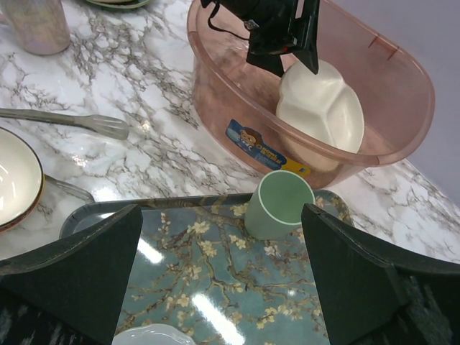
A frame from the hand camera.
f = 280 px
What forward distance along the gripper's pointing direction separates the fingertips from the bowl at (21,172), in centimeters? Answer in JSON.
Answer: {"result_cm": 11.9}
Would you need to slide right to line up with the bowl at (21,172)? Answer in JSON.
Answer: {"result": false}
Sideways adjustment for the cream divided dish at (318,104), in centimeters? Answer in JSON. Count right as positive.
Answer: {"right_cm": 16.0}
